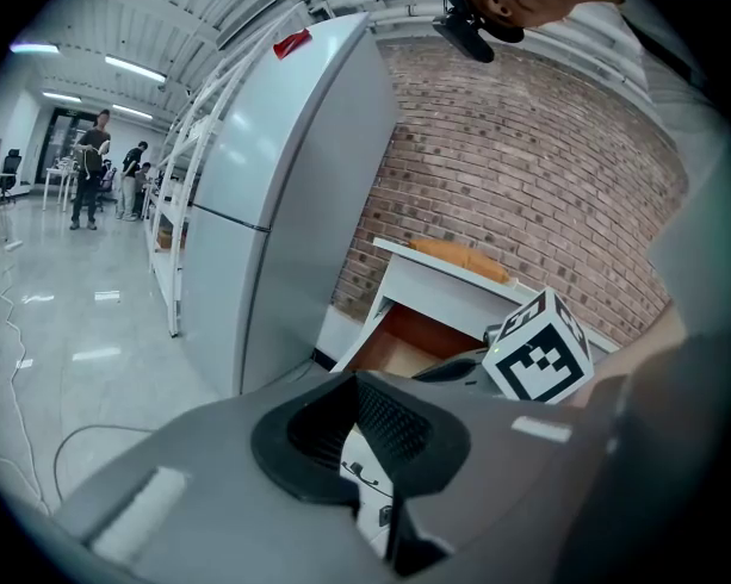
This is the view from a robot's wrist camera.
Question: Pick the nearer of pixel (x=293, y=221) and the tall grey cabinet at (x=274, y=198).
Answer: the tall grey cabinet at (x=274, y=198)

Question: What is the distance between the camera and pixel (x=363, y=321) in mm? A rough figure will do.
Answer: 950 millimetres

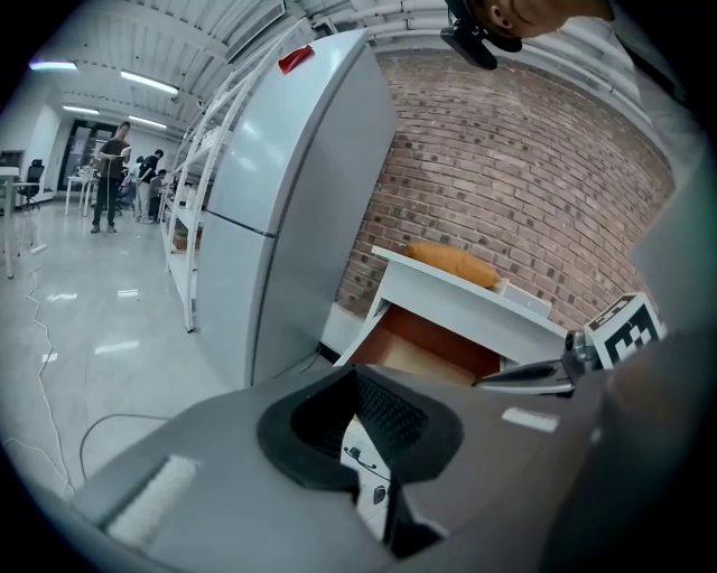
Question: Pick the nearer of pixel (x=454, y=163) and pixel (x=230, y=187).
Answer: pixel (x=230, y=187)

Question: What is the distance between the camera and pixel (x=428, y=292) in mm? A rough figure will do.
Answer: 297 millimetres

